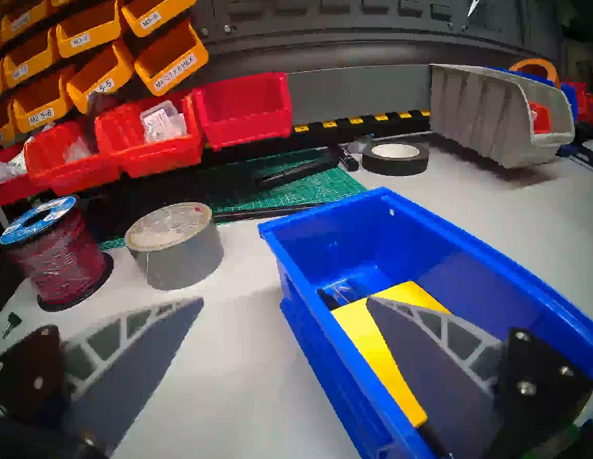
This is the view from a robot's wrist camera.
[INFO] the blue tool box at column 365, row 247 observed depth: 0.207 meters
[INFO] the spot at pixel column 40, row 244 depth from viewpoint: 0.183 meters
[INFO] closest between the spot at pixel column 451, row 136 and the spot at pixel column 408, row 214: The spot at pixel column 408, row 214
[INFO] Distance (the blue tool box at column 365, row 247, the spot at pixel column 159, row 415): 0.191 meters
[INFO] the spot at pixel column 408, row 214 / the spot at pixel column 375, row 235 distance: 0.040 meters
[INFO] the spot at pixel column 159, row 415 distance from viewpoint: 0.136 meters
